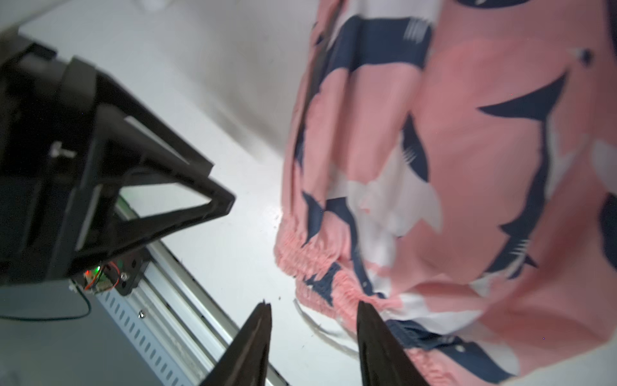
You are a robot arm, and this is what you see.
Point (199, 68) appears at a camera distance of 217 mm.
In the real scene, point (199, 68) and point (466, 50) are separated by 226 mm, point to point.
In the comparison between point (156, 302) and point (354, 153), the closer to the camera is point (354, 153).
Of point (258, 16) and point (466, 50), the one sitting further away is point (258, 16).
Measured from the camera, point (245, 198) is 216 mm away.
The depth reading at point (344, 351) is 201 mm.
